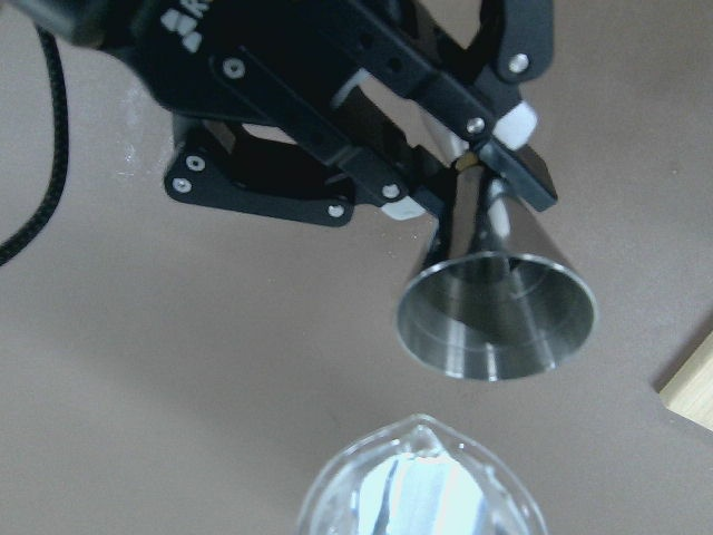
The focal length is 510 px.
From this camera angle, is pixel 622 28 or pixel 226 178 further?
pixel 622 28

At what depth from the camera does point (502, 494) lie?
1.404ft

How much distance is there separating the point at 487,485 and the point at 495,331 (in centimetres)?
34.3

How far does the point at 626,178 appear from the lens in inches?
12.80

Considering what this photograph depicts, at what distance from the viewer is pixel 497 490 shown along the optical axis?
42.8cm

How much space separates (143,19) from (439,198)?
0.297ft

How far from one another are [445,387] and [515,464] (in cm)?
8.9

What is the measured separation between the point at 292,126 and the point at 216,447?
1.397 ft

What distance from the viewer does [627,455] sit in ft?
1.29

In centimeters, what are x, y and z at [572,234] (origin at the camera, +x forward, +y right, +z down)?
(34.5, 14.3, -2.1)

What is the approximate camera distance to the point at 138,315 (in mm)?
450

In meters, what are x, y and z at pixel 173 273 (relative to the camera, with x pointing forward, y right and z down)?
(0.426, -0.153, 0.006)

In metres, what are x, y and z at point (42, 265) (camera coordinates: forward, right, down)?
(0.453, -0.278, 0.000)

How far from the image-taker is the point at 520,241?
4.44 inches

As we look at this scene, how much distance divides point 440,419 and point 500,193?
0.32 meters

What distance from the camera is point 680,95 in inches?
11.92

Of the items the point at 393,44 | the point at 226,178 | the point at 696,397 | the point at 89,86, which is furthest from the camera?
the point at 89,86

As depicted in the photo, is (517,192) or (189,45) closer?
(189,45)

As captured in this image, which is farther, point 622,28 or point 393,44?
point 622,28

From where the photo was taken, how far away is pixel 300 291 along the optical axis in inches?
15.97

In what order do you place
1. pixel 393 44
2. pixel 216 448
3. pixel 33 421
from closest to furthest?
pixel 393 44, pixel 216 448, pixel 33 421

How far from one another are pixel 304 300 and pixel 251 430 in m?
0.15

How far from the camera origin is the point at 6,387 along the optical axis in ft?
1.70
